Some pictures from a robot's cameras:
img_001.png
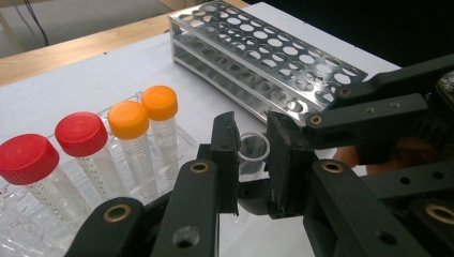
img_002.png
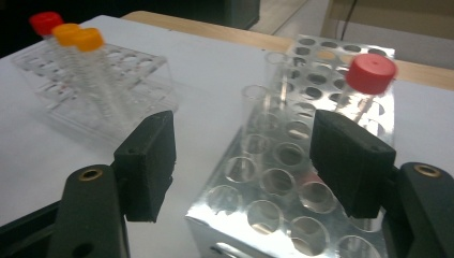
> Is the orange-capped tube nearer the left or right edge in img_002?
left
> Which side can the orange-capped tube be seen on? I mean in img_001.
left
